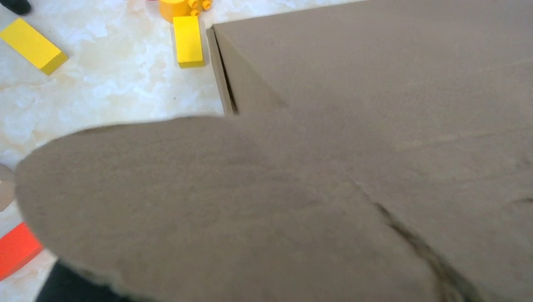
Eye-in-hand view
Along where the gripper points, the separation between its tips and the yellow block @ (19, 34) is 15.6 centimeters.
Compared with the fingertips, the yellow block @ (19, 34) sits off to the side by 22.9 centimeters to the left.
